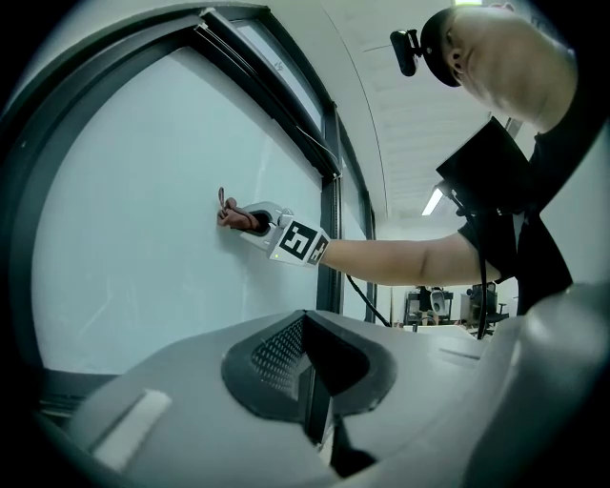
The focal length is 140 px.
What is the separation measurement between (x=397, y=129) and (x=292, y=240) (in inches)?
81.33

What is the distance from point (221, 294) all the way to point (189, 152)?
30.9 centimetres

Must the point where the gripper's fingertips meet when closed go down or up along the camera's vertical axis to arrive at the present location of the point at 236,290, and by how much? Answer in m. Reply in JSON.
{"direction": "down", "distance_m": 0.059}

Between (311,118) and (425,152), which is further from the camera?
(425,152)

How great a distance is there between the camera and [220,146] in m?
0.282

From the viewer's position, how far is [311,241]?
0.710 ft

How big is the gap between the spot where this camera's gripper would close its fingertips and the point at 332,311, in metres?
0.557

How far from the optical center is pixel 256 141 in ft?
1.256

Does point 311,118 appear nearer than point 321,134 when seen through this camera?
Yes

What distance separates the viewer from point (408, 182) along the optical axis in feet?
7.165

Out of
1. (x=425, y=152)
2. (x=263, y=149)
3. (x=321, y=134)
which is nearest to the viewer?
(x=263, y=149)

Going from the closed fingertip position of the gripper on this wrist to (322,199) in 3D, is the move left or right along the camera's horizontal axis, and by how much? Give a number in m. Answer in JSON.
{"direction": "right", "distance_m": 0.084}

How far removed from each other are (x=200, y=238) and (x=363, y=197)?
268.3 centimetres

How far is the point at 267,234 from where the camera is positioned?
0.270m

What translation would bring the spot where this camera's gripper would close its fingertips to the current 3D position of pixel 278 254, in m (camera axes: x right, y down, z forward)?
(-0.051, -0.032, 0.120)

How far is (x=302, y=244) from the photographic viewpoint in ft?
0.722

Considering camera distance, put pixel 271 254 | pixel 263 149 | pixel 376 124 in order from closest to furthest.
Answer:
pixel 271 254 → pixel 263 149 → pixel 376 124

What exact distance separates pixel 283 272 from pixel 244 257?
0.154 meters

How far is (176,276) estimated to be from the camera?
203mm

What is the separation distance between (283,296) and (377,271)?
0.980 ft

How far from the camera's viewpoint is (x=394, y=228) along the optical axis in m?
3.215

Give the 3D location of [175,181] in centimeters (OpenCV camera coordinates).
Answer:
(-24.3, -11.4, 20.5)

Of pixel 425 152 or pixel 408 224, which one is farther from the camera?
pixel 408 224

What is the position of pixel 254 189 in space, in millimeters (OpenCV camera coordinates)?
(-140, -147, 376)

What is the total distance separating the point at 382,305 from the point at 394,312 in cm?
35.1

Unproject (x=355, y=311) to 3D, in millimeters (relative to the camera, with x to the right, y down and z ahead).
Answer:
(497, 681, 1292)

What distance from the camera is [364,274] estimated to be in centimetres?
29.0
